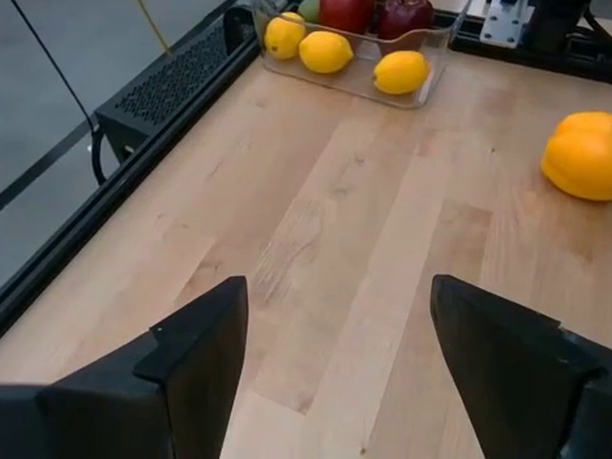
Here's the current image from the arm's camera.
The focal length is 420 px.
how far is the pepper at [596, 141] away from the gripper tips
39.9 centimeters
